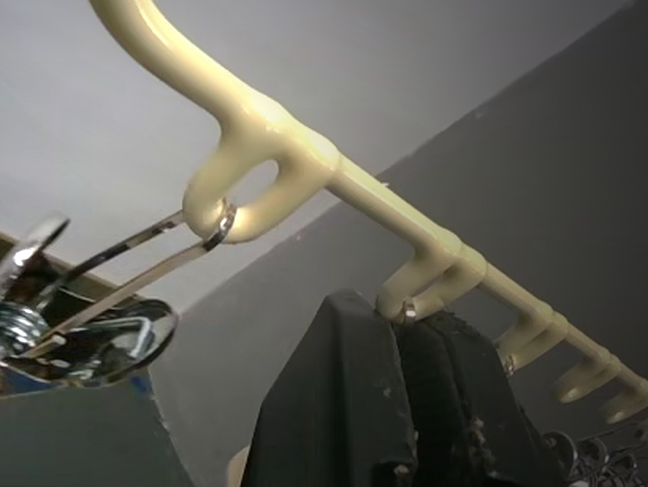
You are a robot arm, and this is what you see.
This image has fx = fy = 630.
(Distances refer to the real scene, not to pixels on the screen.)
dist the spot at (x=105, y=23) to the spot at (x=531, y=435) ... 0.067 m
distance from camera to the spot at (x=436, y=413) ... 0.071 m
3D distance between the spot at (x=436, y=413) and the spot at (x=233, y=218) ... 0.040 m
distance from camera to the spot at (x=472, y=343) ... 0.082 m
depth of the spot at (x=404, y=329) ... 0.088 m
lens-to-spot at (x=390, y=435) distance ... 0.063 m
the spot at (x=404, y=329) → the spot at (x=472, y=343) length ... 0.010 m
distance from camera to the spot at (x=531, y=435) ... 0.070 m
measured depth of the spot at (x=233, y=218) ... 0.091 m
